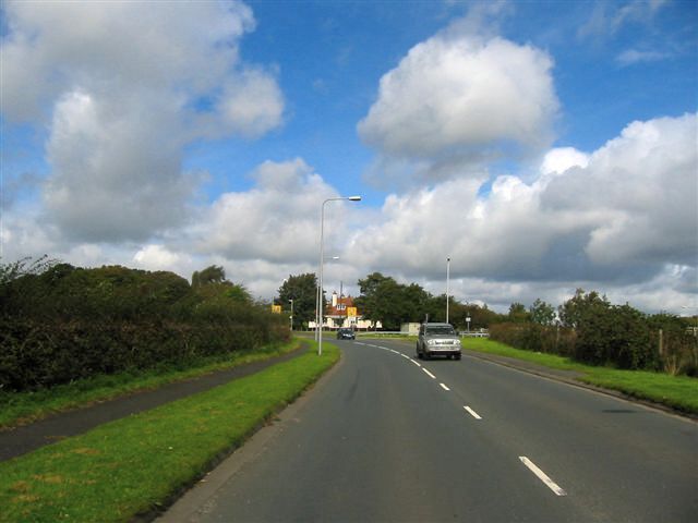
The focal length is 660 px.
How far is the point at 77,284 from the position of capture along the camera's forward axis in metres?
18.6

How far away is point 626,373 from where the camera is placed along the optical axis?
24969mm

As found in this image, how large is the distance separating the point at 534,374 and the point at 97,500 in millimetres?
22366

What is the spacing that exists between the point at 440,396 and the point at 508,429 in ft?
19.7

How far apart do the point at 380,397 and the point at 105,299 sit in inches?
338

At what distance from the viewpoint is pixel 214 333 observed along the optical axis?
29312mm

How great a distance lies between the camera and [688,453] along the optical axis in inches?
374

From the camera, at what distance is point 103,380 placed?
16812mm

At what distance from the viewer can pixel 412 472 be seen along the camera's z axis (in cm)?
827

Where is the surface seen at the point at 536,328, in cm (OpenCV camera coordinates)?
(1296, 465, 4544)

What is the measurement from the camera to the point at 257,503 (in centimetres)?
675

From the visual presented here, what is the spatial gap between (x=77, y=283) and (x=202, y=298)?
14.4m

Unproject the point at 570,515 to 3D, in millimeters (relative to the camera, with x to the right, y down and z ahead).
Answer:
(2138, 2454, 6320)

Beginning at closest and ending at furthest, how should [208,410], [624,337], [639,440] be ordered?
1. [639,440]
2. [208,410]
3. [624,337]

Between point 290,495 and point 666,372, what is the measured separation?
76.6 feet

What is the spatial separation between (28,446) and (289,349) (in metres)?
37.1

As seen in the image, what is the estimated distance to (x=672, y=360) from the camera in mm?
26344

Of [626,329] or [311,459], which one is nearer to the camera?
[311,459]

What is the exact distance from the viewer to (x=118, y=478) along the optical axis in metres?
7.05

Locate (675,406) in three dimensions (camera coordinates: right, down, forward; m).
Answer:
(7.48, 3.34, 15.03)

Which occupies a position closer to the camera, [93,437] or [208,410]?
[93,437]

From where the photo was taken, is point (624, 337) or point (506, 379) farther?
point (624, 337)

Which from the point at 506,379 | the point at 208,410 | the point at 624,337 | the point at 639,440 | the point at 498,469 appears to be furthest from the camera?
the point at 624,337
